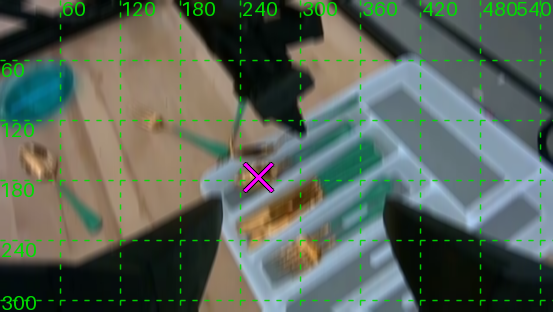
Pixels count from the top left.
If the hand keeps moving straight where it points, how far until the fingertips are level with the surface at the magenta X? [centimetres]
26.0 centimeters
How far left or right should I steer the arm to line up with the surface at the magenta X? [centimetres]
3.7 centimeters to the left
